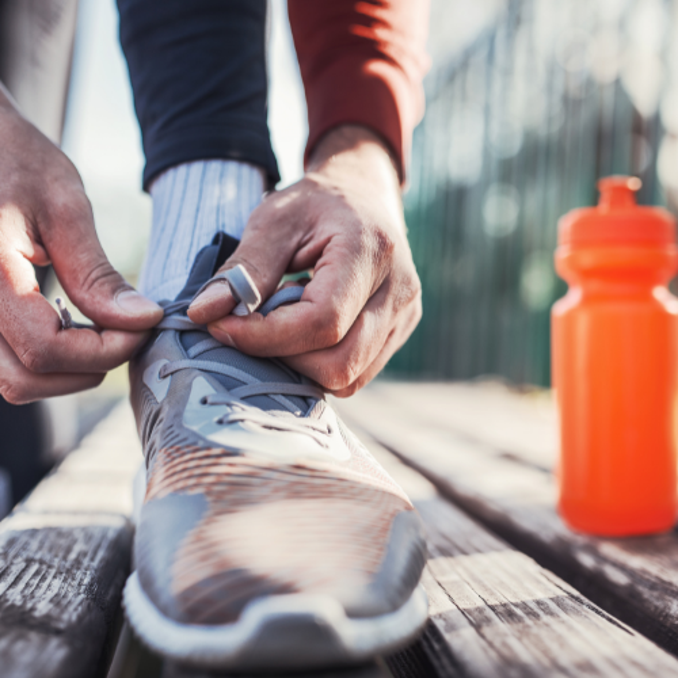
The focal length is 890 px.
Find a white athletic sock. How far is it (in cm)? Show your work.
Location: (194, 217)
Edge pixels: (140, 290), (239, 162)
Size in pixels = √((239 − 140)² + (290 − 162)²) = 162 px
Physical size ≈ 9.7 cm
Depth = focal length × physical size / size in pixels = 890 × 9.7 / 162 = 53.3 cm
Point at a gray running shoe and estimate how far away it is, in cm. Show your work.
Location: (259, 513)
Edge pixels: (166, 309), (332, 663)
Size in pixels = √((332 − 166)² + (663 − 309)²) = 391 px
Physical size ≈ 15.1 cm
Depth = focal length × physical size / size in pixels = 890 × 15.1 / 391 = 34.4 cm
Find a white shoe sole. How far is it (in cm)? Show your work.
Location: (275, 632)
Edge pixels: (137, 632), (422, 627)
Size in pixels = √((422 − 137)² + (632 − 627)²) = 285 px
Physical size ≈ 9.7 cm
Depth = focal length × physical size / size in pixels = 890 × 9.7 / 285 = 30.3 cm
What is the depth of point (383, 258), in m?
0.436
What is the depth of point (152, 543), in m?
0.342
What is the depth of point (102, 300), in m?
0.438
